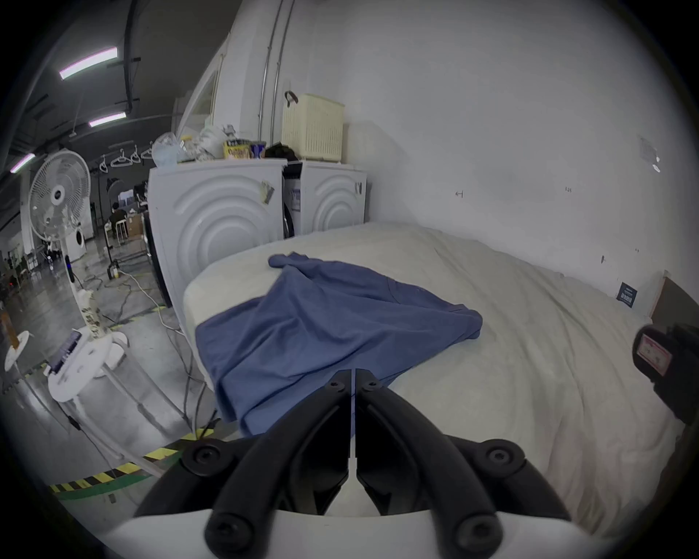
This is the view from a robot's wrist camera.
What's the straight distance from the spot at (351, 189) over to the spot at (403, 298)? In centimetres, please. 97.0 centimetres
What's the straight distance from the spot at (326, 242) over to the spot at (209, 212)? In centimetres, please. 45.2 centimetres
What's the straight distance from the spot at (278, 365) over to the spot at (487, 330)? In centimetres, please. 37.9 centimetres
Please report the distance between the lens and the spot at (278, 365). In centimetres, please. 27.1 centimetres
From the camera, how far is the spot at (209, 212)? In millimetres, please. 606 millimetres
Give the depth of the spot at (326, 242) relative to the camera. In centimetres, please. 76.9 centimetres
